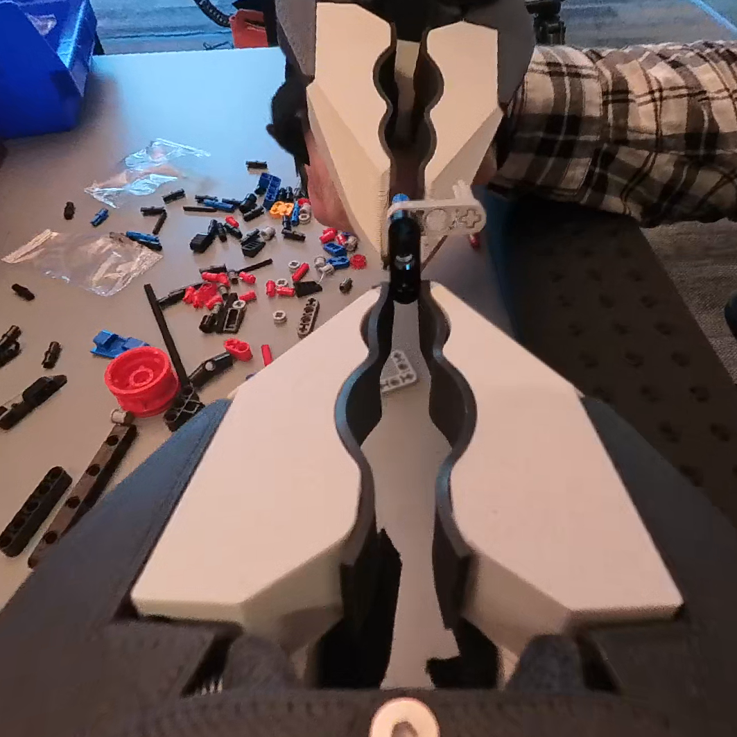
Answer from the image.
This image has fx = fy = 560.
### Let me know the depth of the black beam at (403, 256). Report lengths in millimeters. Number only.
134

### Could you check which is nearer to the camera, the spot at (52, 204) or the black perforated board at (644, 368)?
black perforated board at (644, 368)

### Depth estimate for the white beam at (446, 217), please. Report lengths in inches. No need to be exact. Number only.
5

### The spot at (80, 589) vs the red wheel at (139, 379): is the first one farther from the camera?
Nope

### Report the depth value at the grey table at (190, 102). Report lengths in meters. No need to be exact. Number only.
0.53

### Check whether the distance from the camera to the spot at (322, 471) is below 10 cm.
Yep

